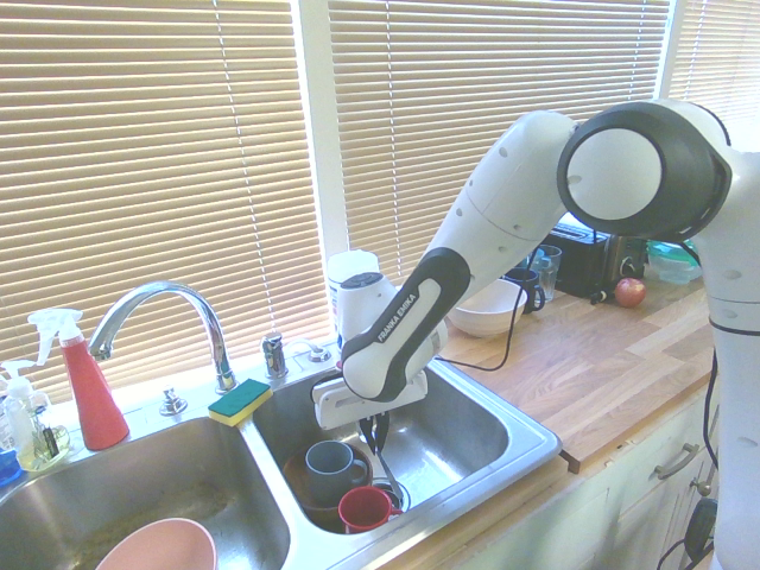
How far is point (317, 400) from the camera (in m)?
0.763
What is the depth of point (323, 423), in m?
0.772
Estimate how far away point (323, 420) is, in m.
0.770
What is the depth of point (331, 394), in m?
0.758
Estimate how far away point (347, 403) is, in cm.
77.8
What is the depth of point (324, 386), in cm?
76.4
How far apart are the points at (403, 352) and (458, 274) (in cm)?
12.5
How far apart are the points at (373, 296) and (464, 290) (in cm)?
19.9
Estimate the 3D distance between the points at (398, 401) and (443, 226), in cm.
39.3
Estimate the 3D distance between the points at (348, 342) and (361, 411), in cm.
22.0
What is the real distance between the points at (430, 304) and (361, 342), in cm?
11.8
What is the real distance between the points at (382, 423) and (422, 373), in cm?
11.8
